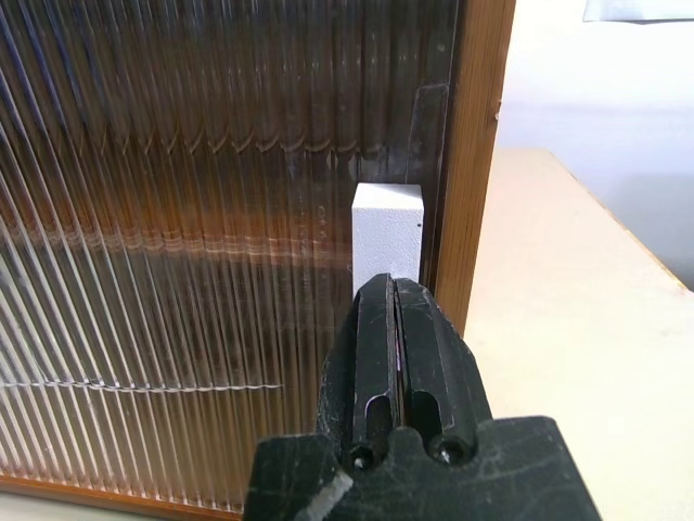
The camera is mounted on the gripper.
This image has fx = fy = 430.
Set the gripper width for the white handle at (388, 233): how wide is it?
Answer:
It's about 18 mm across.
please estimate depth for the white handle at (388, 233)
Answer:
The white handle at (388, 233) sits about 109 mm away.
